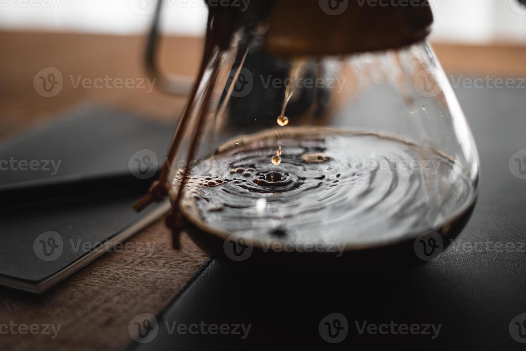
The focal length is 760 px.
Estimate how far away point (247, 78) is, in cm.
33.7
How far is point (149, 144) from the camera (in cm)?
45.8
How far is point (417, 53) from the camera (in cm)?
32.4
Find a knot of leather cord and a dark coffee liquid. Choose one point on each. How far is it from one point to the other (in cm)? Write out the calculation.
Knot of leather cord: at (175, 227), depth ~ 30.1 cm
Dark coffee liquid: at (325, 188), depth ~ 31.8 cm
Offset in the image plane ~ 6.3 cm
Depth offset = 31.8 - 30.1 = 1.7 cm
Straight-line distance = sqrt(offset in the image plane**2 + depth offset**2) = sqrt(6.3**2 + 1.7**2) = 6.5 cm
